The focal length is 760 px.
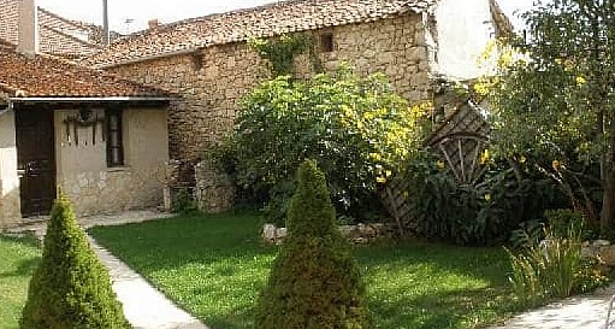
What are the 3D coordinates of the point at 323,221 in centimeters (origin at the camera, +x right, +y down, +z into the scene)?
(10, 35, 468)

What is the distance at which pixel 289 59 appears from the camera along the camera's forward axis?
15.5 metres

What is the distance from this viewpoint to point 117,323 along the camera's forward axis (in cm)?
444

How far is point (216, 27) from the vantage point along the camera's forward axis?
751 inches

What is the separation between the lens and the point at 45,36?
23.0m

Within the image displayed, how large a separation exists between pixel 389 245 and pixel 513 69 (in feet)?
11.0

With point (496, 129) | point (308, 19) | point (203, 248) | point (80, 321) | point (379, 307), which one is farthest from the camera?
point (308, 19)

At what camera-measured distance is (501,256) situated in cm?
954

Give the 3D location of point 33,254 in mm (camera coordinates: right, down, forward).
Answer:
(-3854, 1268, 10540)

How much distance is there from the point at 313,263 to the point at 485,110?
712 cm

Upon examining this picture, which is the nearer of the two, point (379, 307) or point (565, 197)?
point (379, 307)

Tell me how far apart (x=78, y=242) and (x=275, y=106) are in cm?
727

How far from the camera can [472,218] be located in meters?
10.4

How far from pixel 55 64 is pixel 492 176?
1062 cm

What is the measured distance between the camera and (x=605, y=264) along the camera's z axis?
822 cm

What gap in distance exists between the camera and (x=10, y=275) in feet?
30.2

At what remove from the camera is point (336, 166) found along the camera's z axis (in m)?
10.8

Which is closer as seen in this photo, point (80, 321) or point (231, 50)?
point (80, 321)

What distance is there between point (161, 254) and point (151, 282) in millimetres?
1511

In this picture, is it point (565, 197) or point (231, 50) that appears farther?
point (231, 50)

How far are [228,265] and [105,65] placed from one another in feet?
39.3

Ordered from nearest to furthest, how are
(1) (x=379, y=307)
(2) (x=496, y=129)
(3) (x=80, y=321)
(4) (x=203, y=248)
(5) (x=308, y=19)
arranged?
1. (3) (x=80, y=321)
2. (1) (x=379, y=307)
3. (2) (x=496, y=129)
4. (4) (x=203, y=248)
5. (5) (x=308, y=19)

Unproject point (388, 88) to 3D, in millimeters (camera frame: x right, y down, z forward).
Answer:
(1278, -1202, 12033)
